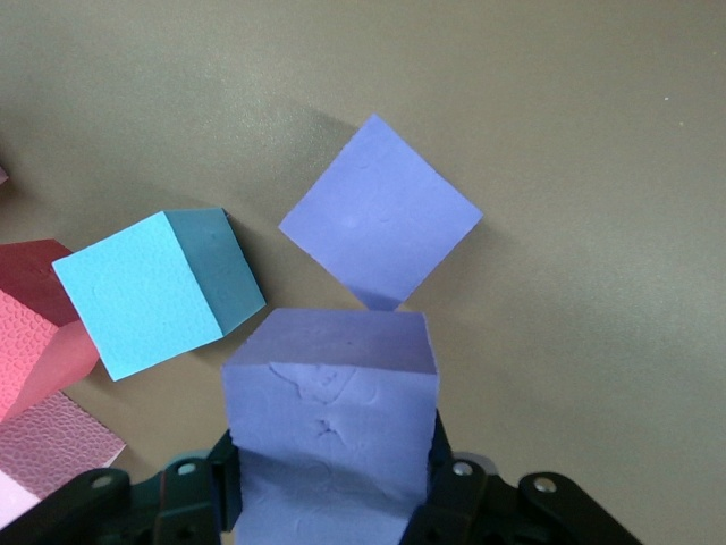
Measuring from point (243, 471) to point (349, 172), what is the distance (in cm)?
11.4

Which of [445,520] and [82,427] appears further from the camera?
[82,427]

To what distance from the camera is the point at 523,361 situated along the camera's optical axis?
24.7 centimetres

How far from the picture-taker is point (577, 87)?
220 mm

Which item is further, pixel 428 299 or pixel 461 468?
pixel 428 299

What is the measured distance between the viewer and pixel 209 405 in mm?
264

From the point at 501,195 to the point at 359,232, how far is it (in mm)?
94

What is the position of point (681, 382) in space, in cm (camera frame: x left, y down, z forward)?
(-17.6, 5.8, 24.3)

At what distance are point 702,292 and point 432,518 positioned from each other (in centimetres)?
22.5

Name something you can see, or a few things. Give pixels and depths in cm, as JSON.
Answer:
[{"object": "pink cube", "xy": [45, 444], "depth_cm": 23.8}, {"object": "blue block", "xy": [153, 290], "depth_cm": 19.0}, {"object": "purple block", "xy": [330, 387], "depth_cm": 11.9}, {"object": "dark red block", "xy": [34, 274], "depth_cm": 21.7}]

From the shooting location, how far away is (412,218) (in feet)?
0.579

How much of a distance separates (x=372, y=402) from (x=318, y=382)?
1.6cm

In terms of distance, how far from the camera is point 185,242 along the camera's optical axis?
192 mm

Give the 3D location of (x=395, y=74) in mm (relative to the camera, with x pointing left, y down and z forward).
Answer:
(-15, -104, 225)

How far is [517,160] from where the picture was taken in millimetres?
228

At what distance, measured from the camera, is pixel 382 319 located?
157 millimetres

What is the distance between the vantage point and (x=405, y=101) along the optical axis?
227mm

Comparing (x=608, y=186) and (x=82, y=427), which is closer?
(x=608, y=186)
